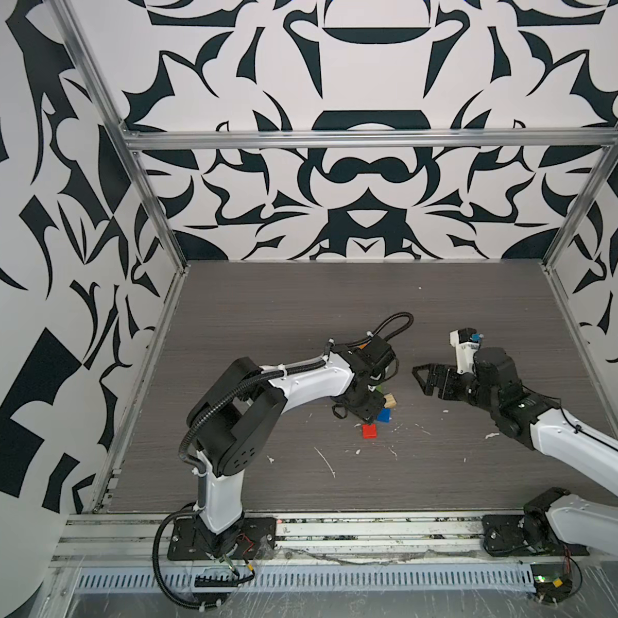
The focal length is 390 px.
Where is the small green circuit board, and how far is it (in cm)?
(553, 583), 71.4 cm
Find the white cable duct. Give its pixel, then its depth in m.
(455, 578), 0.715 m
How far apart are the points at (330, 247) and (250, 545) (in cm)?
81.8
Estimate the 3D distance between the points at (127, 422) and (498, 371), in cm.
87.2
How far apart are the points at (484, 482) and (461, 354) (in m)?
0.286
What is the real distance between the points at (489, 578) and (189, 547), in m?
0.562
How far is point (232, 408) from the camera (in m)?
0.520
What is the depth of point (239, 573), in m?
0.722
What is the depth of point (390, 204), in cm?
112.8
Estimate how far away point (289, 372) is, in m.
0.560
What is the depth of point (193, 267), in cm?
125.6
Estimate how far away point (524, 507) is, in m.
0.698
